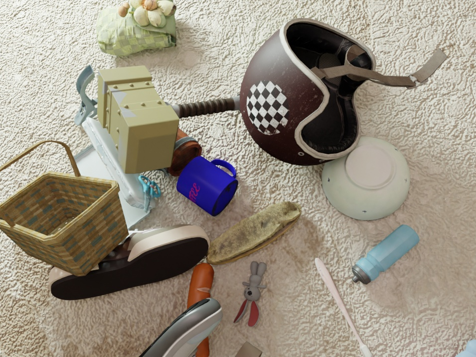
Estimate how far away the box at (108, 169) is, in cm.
86.6
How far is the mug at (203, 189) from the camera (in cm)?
84.6
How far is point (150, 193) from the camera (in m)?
0.823
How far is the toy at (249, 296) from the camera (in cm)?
78.5
